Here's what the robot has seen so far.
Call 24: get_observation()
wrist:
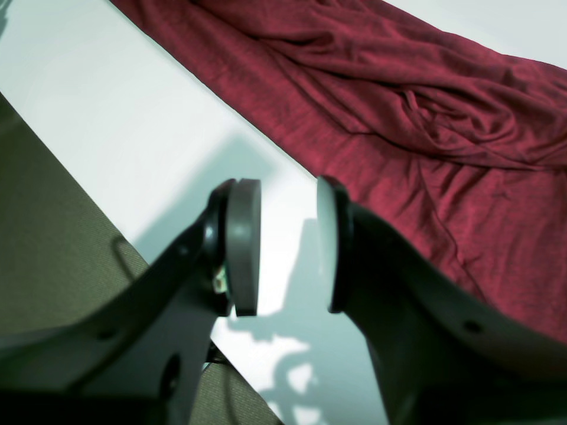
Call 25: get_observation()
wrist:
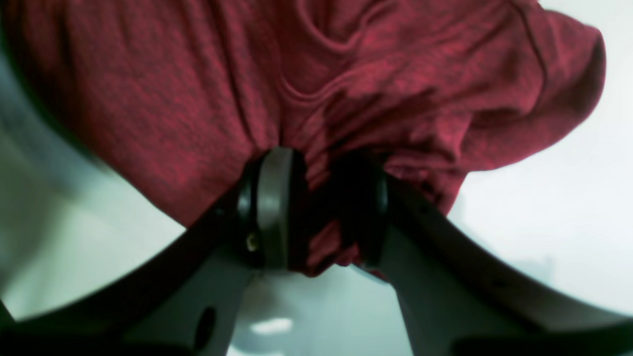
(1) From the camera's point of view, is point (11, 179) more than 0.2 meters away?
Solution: no
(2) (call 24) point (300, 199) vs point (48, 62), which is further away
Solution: point (48, 62)
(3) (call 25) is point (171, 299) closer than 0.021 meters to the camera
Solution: no
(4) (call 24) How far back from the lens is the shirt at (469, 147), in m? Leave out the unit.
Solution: 0.258
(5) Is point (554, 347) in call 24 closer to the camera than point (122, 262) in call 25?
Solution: yes
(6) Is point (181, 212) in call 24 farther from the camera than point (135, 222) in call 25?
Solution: yes
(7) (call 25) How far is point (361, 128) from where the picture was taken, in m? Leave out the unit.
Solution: 0.100
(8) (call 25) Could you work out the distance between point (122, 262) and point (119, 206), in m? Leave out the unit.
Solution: 0.023
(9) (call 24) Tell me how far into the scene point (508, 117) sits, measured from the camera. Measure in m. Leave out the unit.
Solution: 0.268
